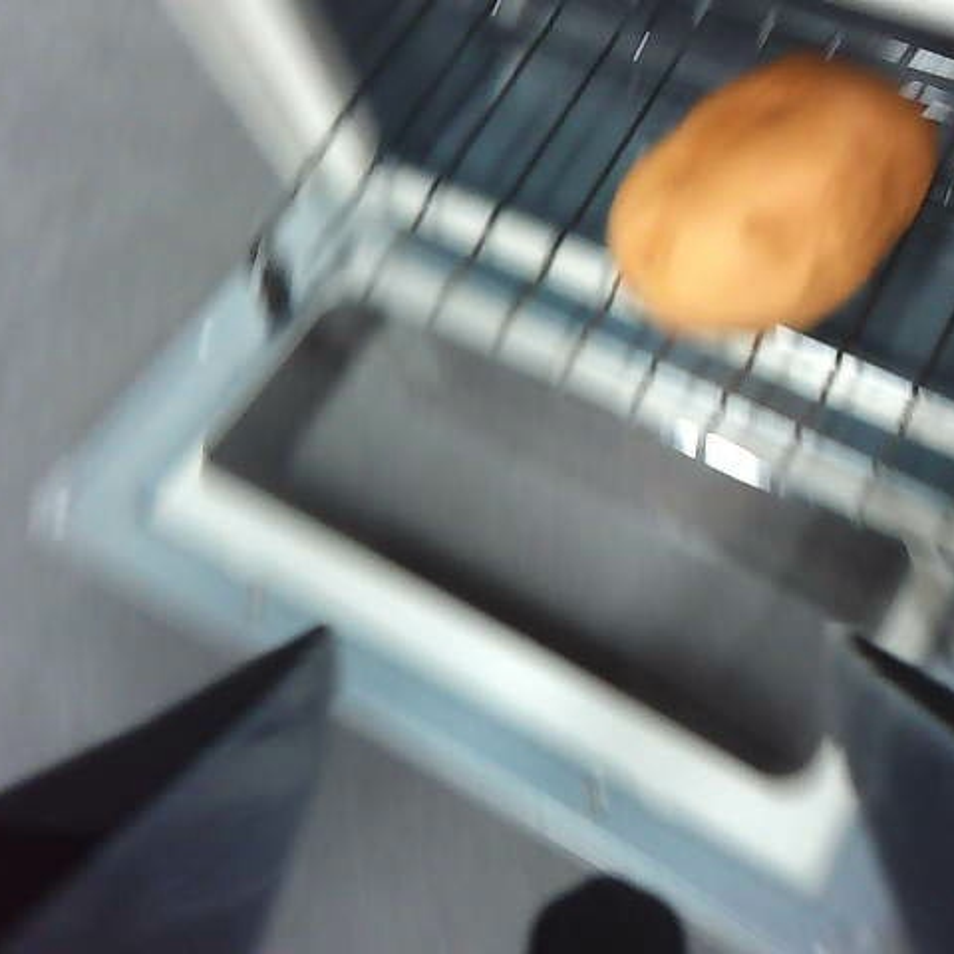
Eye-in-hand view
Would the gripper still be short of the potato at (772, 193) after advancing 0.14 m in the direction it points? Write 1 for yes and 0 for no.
0
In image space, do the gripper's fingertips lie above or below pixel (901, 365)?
below
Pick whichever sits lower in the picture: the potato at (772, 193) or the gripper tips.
the gripper tips
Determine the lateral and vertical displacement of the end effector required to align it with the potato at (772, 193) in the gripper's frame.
right by 0.043 m / up by 0.057 m
